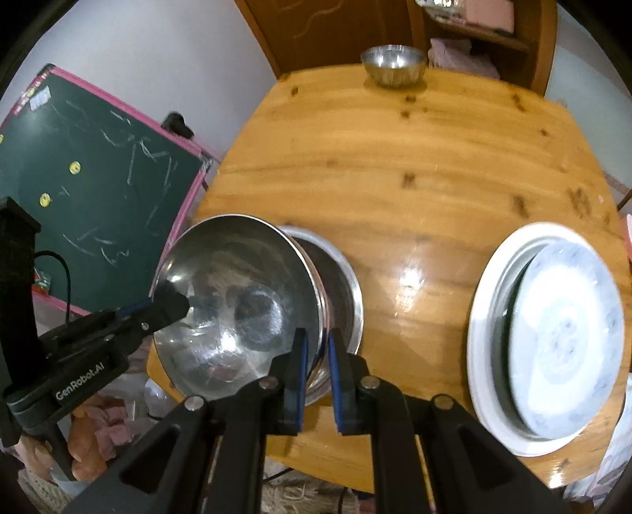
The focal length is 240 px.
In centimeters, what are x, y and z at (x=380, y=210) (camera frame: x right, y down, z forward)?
(6.6, -6.3, 23.9)

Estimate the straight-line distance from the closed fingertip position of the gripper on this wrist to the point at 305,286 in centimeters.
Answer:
3.1

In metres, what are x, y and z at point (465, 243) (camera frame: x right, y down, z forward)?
(0.143, -0.028, 0.201)

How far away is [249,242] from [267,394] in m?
0.10

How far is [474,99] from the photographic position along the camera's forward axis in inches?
10.05

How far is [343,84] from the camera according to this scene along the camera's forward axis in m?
0.35

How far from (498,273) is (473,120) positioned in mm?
244

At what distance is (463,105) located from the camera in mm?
257

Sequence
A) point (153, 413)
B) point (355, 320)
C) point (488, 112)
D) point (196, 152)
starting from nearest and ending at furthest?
point (355, 320) → point (488, 112) → point (196, 152) → point (153, 413)

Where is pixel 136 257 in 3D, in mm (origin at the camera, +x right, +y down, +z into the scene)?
(-431, -34, 462)

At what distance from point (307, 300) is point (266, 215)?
17.3 cm

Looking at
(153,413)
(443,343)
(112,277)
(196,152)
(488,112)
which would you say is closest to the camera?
(443,343)

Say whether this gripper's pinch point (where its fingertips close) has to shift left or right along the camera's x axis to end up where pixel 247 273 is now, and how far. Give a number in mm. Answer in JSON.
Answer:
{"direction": "left", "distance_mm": 47}

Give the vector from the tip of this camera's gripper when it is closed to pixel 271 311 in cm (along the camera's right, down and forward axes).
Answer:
(-3.1, -1.0, 2.8)

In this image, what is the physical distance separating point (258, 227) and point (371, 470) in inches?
8.69

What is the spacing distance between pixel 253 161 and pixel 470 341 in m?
0.35

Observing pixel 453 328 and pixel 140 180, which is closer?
pixel 453 328

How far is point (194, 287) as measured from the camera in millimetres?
156

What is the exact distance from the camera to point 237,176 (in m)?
0.33

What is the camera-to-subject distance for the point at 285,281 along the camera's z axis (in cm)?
14.8

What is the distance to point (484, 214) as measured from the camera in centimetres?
20.3

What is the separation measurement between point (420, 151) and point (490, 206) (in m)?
0.11

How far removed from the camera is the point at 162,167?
1.582 ft

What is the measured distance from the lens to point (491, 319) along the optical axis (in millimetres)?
159

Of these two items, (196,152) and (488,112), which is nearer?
(488,112)

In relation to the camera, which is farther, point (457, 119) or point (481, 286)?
point (457, 119)

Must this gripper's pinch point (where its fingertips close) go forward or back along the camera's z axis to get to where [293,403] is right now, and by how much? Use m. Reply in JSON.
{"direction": "back", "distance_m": 0.059}
